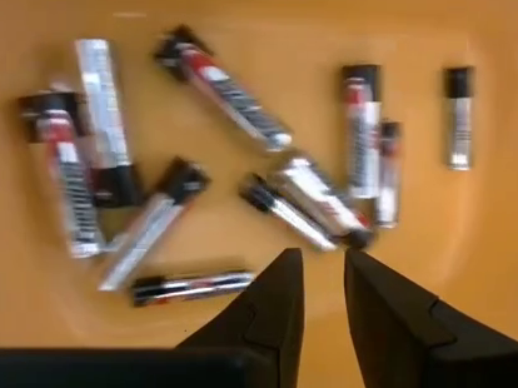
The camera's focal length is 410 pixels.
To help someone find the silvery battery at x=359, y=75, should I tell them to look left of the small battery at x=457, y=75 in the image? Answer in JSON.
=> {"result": "yes"}
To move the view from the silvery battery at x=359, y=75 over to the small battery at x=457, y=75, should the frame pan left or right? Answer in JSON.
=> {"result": "right"}
